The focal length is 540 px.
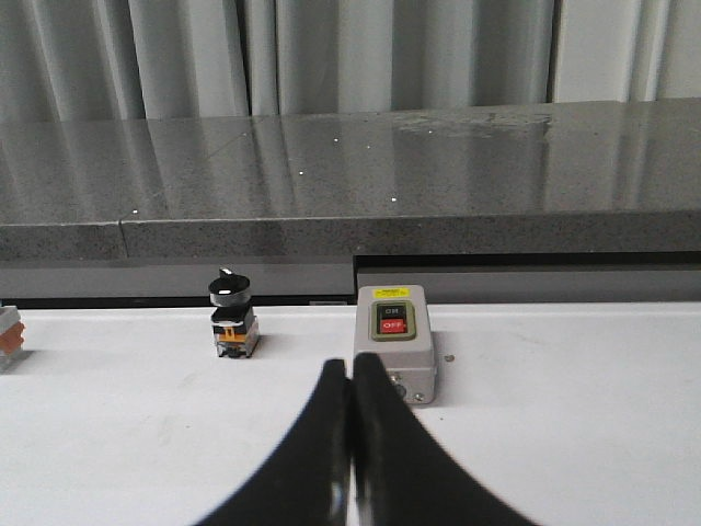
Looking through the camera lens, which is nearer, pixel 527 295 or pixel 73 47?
pixel 527 295

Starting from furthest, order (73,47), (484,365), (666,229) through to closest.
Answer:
(73,47) → (666,229) → (484,365)

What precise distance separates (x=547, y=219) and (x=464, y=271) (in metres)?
0.09

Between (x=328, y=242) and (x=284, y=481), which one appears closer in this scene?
(x=284, y=481)

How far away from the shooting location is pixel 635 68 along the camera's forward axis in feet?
3.27

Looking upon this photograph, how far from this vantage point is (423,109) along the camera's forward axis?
111.7 centimetres

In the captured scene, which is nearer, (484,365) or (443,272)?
(484,365)

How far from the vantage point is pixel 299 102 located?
1102mm

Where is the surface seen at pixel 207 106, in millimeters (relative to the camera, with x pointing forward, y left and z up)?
(1110, 286, 294)

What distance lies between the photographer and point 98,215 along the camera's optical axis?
53.9 centimetres

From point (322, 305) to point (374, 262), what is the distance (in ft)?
0.23

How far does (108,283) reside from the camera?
0.56 m

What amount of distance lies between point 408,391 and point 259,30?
0.85 metres

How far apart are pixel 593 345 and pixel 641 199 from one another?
0.485 ft

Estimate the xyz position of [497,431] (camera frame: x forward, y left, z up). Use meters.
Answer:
(0.370, -0.103, -0.123)

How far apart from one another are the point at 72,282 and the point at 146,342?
130 mm

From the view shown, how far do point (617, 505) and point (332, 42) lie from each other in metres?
0.98

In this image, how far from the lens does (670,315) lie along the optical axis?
1.614 feet

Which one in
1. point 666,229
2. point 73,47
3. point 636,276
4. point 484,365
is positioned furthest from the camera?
point 73,47

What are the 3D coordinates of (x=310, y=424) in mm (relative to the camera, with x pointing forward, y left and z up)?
(85, 6, -27)

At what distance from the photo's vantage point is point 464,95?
1072 millimetres

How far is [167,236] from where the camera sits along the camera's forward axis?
1.705ft

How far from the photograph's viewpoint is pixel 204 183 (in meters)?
0.64
